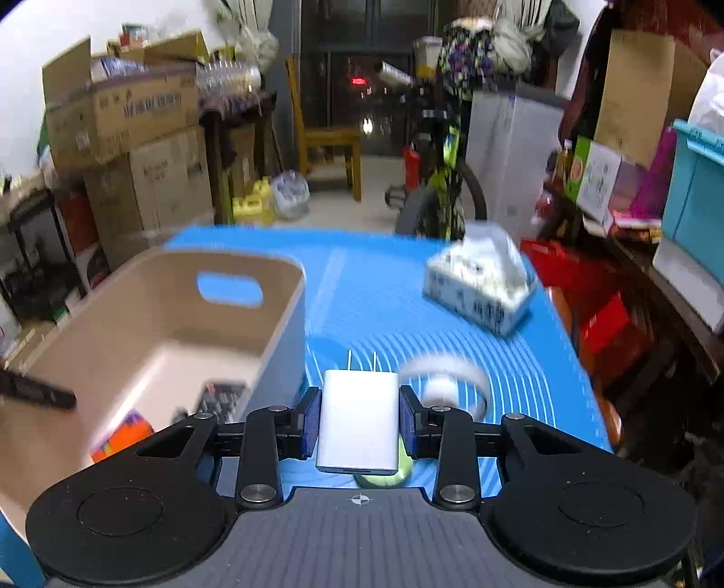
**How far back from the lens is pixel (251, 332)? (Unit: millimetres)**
351

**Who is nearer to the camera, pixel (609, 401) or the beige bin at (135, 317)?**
beige bin at (135, 317)

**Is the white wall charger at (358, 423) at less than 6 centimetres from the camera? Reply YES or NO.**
NO

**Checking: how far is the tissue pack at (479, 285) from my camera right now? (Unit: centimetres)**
39.5

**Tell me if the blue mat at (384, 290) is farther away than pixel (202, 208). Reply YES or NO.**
NO

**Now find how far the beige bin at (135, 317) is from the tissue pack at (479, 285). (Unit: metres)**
0.400

